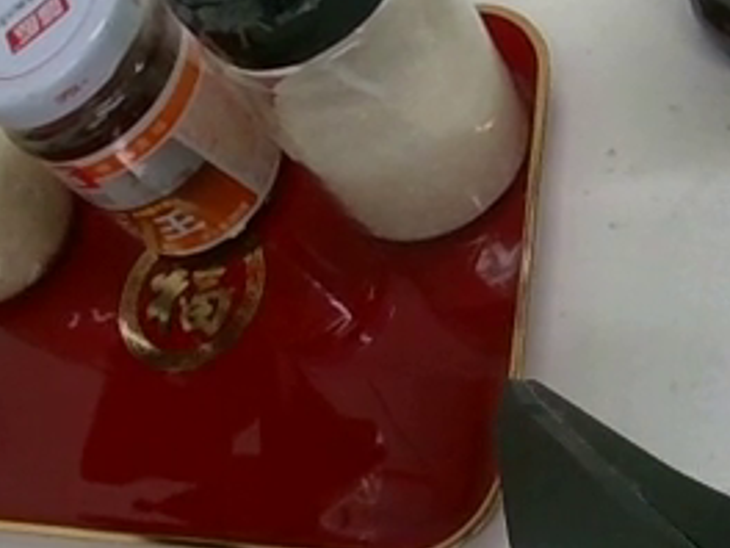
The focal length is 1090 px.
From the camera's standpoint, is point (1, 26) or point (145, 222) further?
point (145, 222)

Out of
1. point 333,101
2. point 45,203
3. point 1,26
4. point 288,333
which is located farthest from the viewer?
point 45,203

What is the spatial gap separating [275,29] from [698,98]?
13.0cm

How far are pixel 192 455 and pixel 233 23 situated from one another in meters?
0.138

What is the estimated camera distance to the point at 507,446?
0.146 m

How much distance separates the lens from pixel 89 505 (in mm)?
330

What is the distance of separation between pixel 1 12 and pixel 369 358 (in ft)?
0.470

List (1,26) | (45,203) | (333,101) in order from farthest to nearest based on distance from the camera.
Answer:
(45,203) → (1,26) → (333,101)

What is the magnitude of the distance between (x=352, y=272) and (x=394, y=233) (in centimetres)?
1.9

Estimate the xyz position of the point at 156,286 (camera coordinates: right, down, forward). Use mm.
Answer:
(-70, 4, 357)

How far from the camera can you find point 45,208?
0.370 metres

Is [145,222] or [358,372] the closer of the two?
[358,372]

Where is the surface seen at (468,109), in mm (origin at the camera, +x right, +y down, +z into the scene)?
(26, -43, 287)

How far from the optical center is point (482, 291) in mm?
307

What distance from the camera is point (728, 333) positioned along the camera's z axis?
0.276 meters

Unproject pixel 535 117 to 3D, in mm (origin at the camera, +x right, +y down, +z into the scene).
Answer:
(47, -44, 309)

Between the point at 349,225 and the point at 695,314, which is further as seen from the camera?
the point at 349,225

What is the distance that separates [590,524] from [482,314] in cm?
19.6

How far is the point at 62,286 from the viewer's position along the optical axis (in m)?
0.377

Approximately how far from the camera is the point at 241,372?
1.080ft

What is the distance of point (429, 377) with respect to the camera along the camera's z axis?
0.301 m

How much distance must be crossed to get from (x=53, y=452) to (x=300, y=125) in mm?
145

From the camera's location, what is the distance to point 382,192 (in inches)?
11.73
